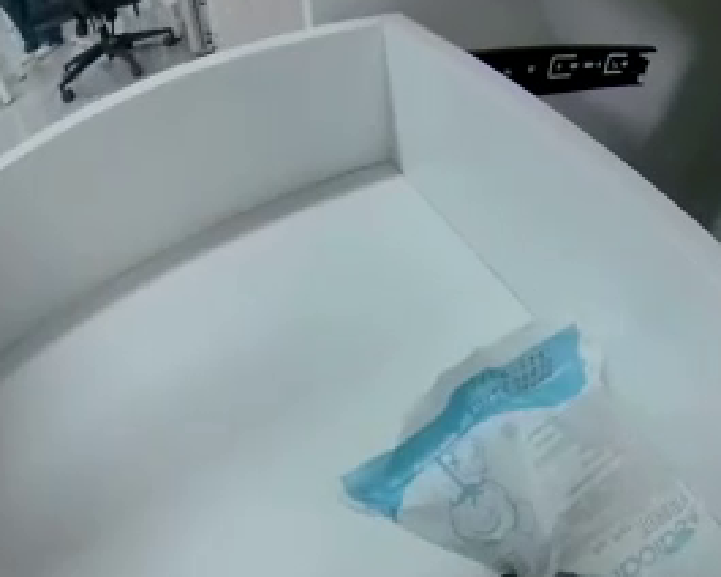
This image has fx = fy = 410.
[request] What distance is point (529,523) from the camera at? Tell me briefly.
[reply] Estimated at 94 mm.
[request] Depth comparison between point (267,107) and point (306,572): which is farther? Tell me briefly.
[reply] Looks like point (267,107).
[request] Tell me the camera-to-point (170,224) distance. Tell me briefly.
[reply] 219 mm or so.
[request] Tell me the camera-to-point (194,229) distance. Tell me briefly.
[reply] Somewhere near 228 mm.
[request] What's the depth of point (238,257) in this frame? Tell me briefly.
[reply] Around 219 mm.
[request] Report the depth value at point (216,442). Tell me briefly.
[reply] 159 mm, roughly.
